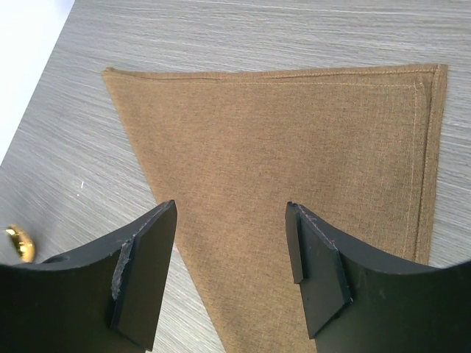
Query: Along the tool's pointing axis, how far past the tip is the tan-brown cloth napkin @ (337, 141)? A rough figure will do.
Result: 0.14 m
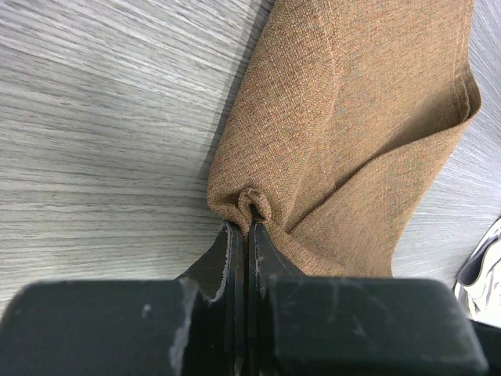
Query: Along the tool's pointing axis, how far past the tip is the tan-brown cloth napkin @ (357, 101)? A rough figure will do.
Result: 0.08 m
